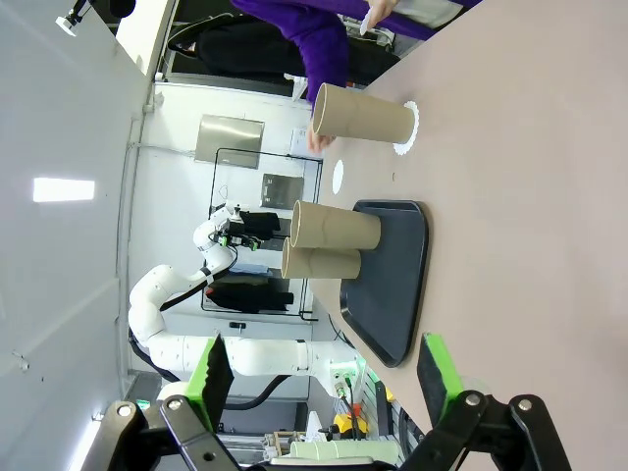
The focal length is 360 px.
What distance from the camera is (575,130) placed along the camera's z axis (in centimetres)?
24.4

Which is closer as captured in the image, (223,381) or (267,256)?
(223,381)

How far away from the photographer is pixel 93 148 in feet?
8.657

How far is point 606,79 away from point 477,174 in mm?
201

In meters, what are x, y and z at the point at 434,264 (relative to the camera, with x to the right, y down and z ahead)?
(0.156, 0.028, 0.471)

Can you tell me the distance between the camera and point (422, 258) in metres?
0.483

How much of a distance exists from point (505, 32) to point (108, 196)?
12.203 ft

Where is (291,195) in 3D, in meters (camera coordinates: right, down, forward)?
(-0.347, -0.591, 4.304)

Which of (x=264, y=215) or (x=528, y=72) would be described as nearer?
(x=528, y=72)

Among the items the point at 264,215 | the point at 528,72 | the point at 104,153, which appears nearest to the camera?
the point at 528,72

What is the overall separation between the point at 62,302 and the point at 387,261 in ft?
9.207

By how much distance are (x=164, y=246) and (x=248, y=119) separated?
1.843 meters

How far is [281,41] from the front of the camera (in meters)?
1.987

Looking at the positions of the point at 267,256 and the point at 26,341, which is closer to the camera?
the point at 26,341

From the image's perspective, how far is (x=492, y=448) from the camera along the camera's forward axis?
86 millimetres

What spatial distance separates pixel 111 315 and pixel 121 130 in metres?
2.019

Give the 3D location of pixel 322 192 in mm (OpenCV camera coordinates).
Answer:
(6, -168, 1159)

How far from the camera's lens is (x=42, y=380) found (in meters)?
1.908

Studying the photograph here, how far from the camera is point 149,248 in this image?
155.02 inches

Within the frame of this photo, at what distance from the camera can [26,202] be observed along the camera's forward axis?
1715mm

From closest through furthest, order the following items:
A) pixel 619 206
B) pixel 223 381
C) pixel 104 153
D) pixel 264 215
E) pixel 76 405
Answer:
1. pixel 223 381
2. pixel 619 206
3. pixel 76 405
4. pixel 104 153
5. pixel 264 215

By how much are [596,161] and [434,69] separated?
1.139 ft

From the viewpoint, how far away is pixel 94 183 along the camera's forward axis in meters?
2.780
